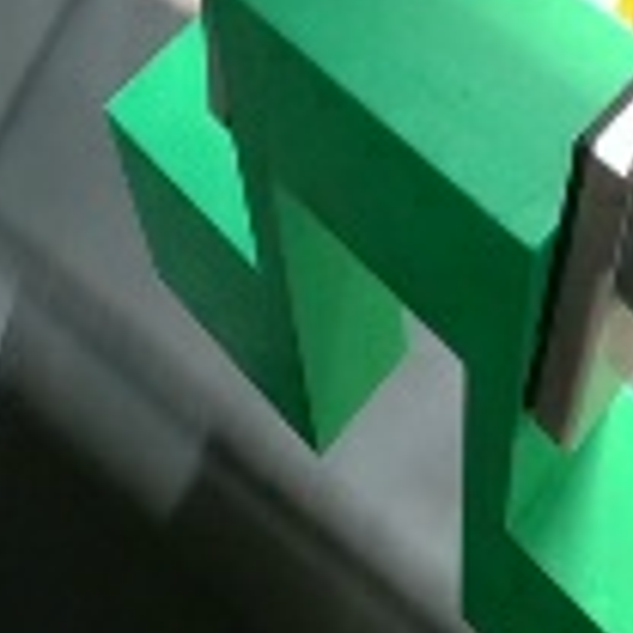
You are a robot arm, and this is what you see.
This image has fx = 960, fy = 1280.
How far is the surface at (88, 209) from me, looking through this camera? 20.1 in.
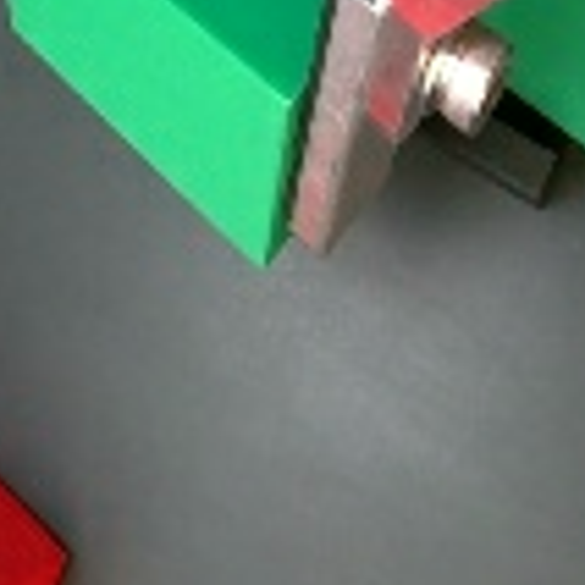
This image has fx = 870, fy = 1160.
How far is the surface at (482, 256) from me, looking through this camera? 8.3 in.
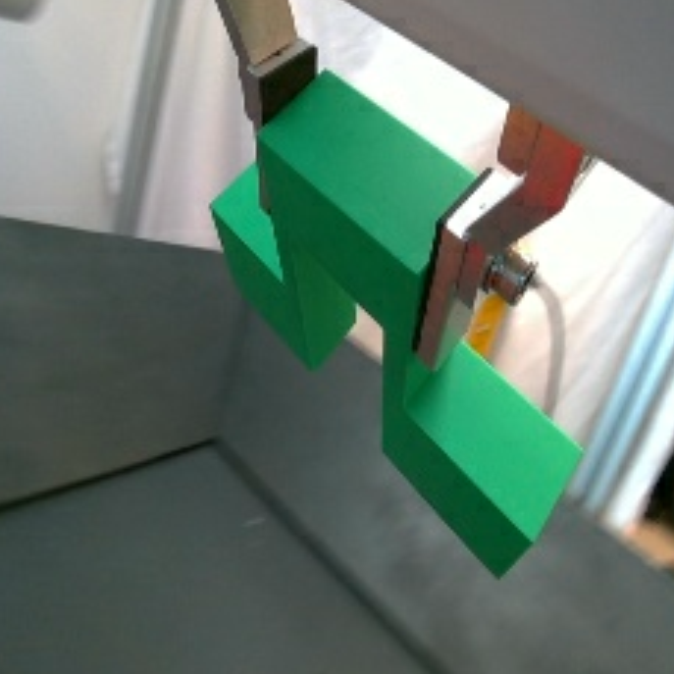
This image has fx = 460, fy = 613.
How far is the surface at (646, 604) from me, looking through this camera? 17.9 in.
